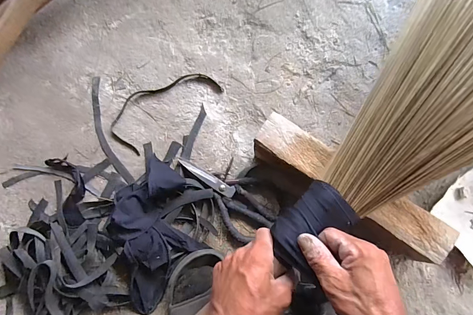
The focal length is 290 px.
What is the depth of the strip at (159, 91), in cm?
53.3
